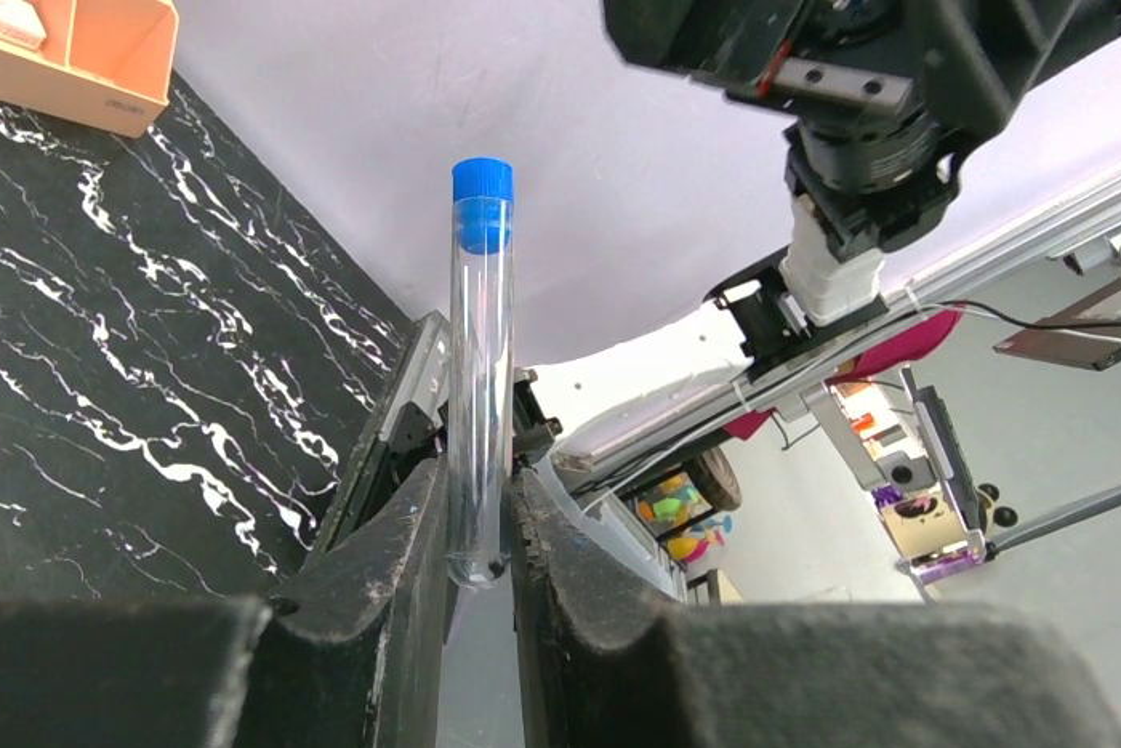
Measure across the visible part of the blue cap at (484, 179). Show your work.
Real size ≈ 1.1 cm
Edge pixels: (454, 179), (511, 179)
Apparent size = 511 - 454 = 57 px
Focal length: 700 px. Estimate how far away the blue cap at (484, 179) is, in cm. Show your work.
Depth = focal length · real size / apparent size = 700 · 1.1 / 57 = 13.5 cm
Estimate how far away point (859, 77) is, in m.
0.23
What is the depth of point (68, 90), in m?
0.49
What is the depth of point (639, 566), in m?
0.96
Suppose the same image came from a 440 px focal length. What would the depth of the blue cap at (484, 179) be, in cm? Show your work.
Depth = focal length · real size / apparent size = 440 · 1.1 / 57 = 8.5 cm
